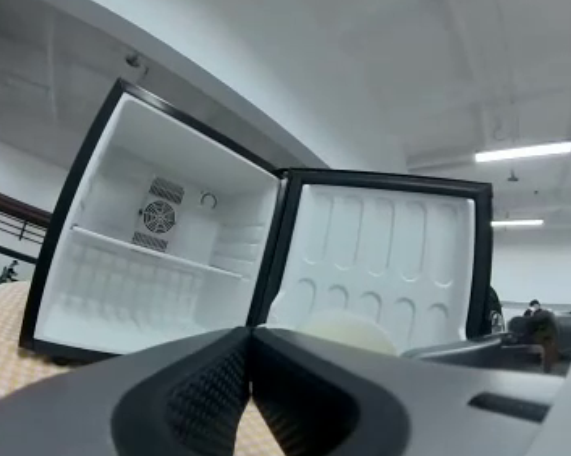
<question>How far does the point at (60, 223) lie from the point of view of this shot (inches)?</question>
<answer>10.2 in.</answer>
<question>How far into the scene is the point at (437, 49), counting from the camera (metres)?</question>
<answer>2.278 m.</answer>
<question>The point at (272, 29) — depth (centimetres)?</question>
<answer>185.3 cm.</answer>
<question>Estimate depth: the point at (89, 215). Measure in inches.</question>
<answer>17.1 in.</answer>
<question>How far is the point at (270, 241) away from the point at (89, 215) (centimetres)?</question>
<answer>41.0 cm.</answer>
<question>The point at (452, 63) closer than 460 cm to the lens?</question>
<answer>Yes.</answer>
